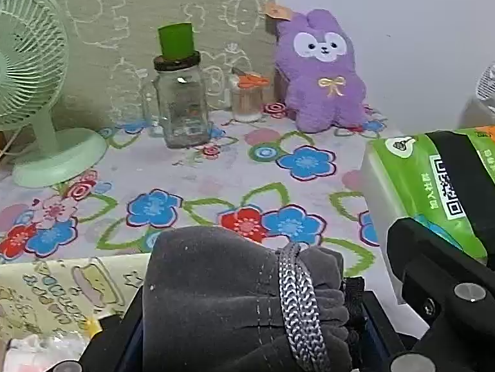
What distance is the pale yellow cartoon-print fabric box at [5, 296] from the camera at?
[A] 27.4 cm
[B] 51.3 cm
A
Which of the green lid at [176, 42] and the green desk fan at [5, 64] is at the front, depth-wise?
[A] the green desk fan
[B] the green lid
A
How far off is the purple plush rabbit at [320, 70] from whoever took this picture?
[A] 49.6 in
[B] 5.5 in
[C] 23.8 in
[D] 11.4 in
C
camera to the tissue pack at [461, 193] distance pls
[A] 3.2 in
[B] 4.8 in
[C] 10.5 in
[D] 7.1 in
B
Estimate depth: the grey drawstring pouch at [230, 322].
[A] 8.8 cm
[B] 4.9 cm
A
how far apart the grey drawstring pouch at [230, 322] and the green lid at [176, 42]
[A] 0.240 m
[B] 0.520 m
B
